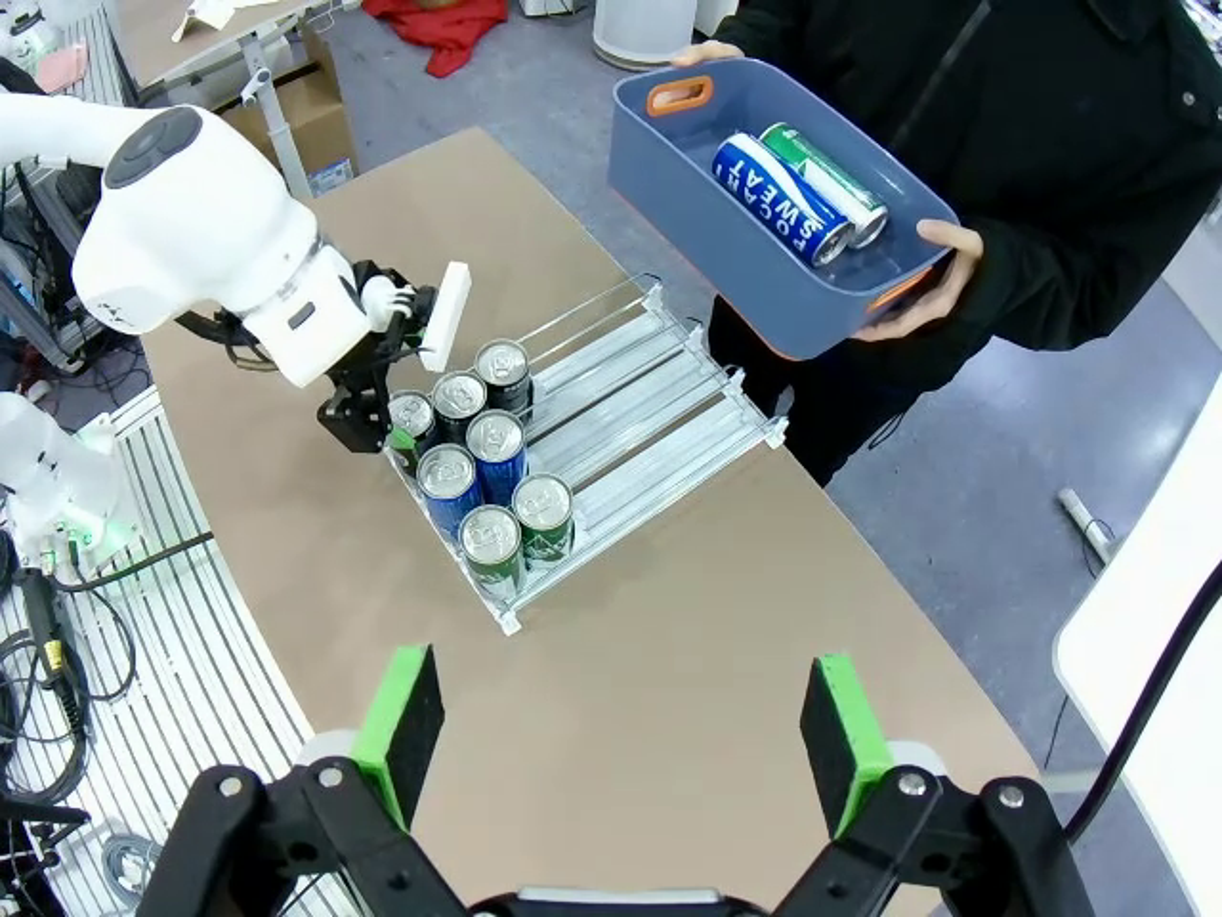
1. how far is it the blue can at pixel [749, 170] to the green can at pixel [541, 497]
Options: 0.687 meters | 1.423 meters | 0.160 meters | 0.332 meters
0.332 meters
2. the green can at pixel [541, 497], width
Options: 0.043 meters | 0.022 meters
0.043 meters
